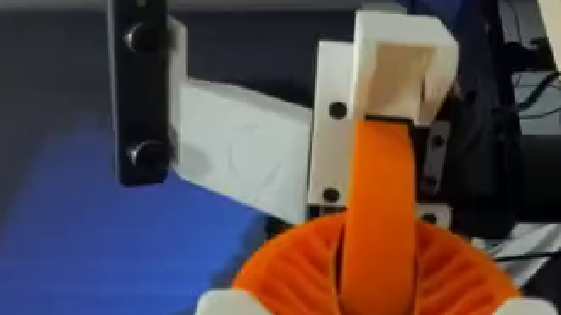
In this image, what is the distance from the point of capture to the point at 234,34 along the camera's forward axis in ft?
9.058

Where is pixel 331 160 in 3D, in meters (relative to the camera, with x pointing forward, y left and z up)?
(0.285, -0.024, -0.001)

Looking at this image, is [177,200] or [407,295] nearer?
[407,295]

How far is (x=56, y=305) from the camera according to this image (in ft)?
6.693

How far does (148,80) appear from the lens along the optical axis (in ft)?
1.192

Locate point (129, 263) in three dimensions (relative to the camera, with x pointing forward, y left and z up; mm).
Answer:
(2104, 490, -351)

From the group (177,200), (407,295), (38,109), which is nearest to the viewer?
(407,295)

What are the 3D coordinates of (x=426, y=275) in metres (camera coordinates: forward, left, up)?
(0.132, -0.032, -0.026)

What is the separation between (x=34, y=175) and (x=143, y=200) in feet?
1.367

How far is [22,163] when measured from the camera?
2.387 m

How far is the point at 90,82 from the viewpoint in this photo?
260.9 centimetres

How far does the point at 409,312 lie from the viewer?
0.127 m

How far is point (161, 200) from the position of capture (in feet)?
7.370

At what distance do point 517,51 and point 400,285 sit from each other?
816 millimetres

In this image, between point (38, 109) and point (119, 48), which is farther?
point (38, 109)

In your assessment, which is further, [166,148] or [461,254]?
[166,148]

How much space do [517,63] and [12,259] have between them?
1.837 meters

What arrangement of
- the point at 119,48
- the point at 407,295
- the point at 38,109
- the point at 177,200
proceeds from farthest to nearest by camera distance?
1. the point at 38,109
2. the point at 177,200
3. the point at 119,48
4. the point at 407,295

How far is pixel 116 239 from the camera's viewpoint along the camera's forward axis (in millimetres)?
2163

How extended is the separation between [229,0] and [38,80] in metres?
0.874

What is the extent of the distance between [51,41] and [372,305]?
9.334 ft

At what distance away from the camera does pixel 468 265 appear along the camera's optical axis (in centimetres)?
13.3

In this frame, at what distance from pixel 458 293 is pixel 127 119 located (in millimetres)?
273
